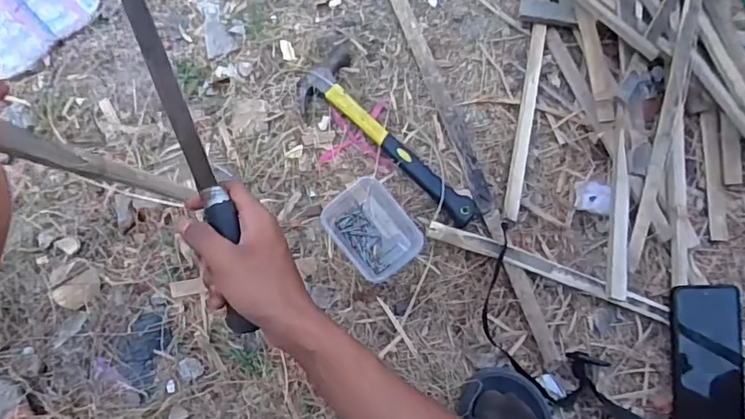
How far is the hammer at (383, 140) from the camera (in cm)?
64.3
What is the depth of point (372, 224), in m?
0.61
